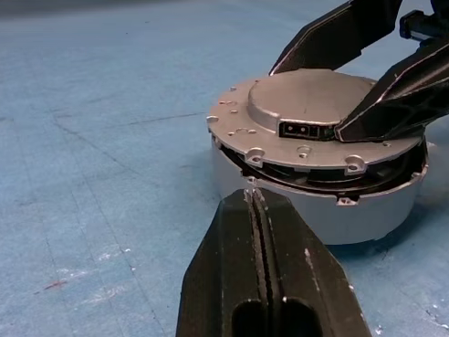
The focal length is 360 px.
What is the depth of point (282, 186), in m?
0.123
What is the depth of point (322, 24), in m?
0.176
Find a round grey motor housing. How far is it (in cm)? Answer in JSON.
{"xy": [352, 191], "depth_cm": 12.5}
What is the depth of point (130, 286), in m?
0.132
